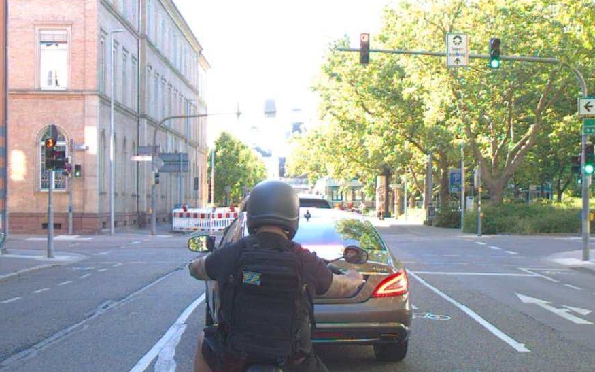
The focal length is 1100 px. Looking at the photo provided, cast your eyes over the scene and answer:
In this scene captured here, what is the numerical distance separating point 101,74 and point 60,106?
9.85 feet

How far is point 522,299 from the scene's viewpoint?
17814mm

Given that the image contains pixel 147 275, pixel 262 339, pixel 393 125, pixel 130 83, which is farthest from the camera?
pixel 393 125

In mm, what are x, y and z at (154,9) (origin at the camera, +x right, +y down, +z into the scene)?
(-8435, -9878, 64896)

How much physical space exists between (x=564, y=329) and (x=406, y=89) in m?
47.7

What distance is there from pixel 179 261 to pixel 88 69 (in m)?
21.8

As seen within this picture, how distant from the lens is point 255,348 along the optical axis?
4.82 m

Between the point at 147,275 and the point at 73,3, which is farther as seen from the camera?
the point at 73,3

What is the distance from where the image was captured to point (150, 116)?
63.6 m

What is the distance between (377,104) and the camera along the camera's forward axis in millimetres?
70771

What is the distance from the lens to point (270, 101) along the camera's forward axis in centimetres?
5210

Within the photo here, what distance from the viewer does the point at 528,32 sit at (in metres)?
48.8

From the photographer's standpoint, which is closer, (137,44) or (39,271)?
(39,271)

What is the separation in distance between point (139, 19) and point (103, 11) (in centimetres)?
1082

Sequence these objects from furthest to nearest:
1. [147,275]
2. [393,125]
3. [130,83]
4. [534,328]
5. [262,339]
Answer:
[393,125]
[130,83]
[147,275]
[534,328]
[262,339]

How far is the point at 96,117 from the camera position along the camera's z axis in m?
48.4

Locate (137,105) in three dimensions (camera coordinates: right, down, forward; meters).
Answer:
(-8.73, -4.19, 60.09)

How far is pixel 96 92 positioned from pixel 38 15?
13.4ft

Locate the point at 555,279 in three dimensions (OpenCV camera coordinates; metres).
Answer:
(5.46, 1.89, 23.07)

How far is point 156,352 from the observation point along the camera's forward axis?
37.2ft

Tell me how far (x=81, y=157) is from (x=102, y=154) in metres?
2.38

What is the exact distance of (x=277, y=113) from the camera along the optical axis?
52042mm

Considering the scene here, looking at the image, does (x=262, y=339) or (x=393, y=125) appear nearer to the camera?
(x=262, y=339)
